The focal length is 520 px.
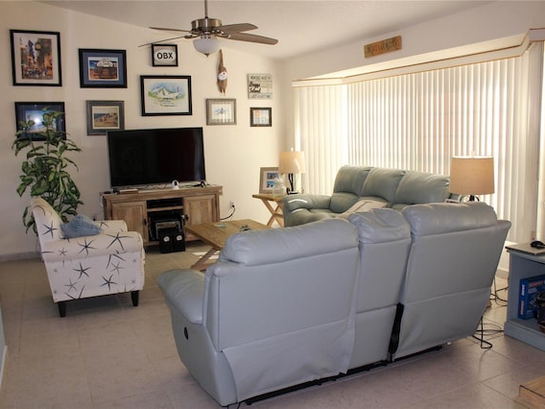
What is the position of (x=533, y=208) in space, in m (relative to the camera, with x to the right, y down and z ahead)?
(2.21, 0.04, 4.46)

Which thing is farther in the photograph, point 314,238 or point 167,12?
point 167,12

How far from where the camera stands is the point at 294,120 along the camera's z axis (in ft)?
24.8

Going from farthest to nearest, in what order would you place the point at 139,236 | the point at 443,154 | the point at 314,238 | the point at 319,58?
the point at 319,58
the point at 443,154
the point at 139,236
the point at 314,238

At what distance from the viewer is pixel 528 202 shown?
4509 mm

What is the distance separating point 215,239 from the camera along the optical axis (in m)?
4.76

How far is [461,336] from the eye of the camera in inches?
130

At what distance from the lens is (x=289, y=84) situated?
7609 mm

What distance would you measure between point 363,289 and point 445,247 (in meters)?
0.55

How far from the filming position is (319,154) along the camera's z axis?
24.2ft

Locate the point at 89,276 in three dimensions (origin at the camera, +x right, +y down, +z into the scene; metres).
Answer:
(-1.47, 0.58, 4.19)

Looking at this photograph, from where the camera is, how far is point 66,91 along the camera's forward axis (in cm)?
637

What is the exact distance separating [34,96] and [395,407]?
17.9 ft

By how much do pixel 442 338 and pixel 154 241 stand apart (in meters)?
4.19

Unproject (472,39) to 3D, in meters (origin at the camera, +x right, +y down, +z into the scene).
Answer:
(1.79, -1.47, 4.70)

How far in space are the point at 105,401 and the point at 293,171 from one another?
4.43 meters

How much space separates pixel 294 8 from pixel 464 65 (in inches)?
70.7

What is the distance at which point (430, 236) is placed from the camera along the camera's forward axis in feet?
9.45

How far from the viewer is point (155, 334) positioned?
3842 mm

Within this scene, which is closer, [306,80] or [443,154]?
[443,154]

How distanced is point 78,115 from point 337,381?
4912 millimetres

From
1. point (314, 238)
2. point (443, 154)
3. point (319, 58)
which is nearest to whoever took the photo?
point (314, 238)

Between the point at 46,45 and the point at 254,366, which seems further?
the point at 46,45
